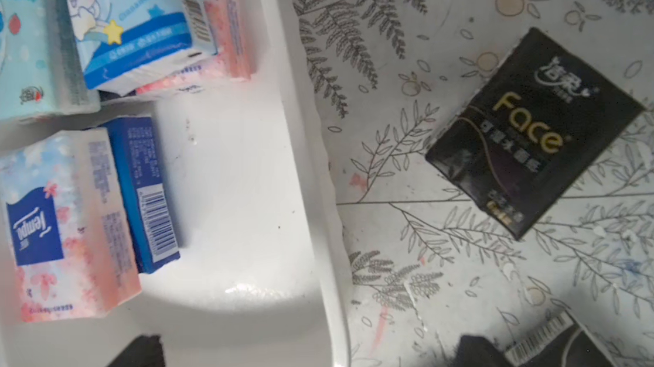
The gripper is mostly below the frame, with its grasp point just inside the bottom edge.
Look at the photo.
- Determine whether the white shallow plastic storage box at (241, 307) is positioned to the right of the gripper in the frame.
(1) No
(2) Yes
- 1
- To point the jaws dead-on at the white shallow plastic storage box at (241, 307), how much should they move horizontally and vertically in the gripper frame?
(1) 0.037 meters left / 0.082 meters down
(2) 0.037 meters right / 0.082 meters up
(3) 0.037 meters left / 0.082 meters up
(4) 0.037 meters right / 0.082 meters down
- 1
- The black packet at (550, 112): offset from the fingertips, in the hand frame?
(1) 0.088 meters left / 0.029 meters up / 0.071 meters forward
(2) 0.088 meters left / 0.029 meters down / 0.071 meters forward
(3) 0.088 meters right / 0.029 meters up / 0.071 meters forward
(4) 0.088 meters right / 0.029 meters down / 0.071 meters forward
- 3
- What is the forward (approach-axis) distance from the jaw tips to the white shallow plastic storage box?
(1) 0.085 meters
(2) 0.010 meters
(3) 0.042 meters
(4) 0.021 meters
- 1
